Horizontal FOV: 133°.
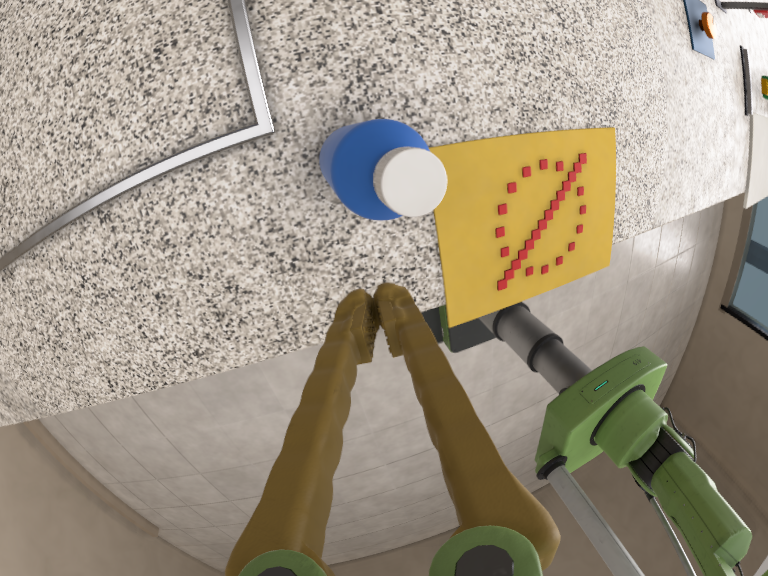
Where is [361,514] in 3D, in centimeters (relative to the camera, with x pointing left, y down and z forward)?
(19.9, 200.7, 245.7)

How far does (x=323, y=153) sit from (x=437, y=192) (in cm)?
17.4

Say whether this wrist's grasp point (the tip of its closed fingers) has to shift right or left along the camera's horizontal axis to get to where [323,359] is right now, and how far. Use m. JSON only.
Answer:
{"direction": "left", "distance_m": 0.018}

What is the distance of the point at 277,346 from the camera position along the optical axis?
1.517 feet

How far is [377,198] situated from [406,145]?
0.142 feet

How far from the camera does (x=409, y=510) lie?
2626mm

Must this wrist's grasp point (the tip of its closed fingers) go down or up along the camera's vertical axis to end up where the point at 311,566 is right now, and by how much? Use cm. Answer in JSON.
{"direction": "down", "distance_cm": 3.7}

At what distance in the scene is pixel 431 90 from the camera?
0.36 meters

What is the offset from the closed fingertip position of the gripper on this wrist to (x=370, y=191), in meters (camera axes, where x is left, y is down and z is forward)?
(0.005, -0.078, 0.050)

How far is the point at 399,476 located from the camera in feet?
7.48

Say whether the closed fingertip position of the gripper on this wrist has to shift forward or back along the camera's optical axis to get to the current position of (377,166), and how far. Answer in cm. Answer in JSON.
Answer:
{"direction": "forward", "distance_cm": 2.1}

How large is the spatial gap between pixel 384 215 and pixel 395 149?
0.07m

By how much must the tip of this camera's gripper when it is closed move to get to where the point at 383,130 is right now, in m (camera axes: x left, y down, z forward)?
(-0.004, -0.125, 0.048)

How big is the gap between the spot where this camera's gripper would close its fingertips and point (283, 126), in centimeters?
28.2

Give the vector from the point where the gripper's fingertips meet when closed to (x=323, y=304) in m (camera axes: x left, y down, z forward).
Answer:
(0.080, 0.011, 0.279)

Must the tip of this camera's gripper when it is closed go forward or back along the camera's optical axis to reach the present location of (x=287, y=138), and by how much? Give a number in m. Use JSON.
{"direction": "forward", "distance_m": 0.174}

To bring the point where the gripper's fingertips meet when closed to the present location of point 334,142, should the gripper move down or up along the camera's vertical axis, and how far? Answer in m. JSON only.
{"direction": "up", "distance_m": 0.135}

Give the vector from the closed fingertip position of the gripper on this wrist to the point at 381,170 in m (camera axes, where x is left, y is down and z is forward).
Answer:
(-0.003, -0.080, 0.011)

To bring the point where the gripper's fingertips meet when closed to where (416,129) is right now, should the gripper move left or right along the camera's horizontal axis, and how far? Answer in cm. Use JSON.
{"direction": "right", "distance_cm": 4.4}

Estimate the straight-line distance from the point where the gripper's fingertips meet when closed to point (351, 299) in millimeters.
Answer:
17
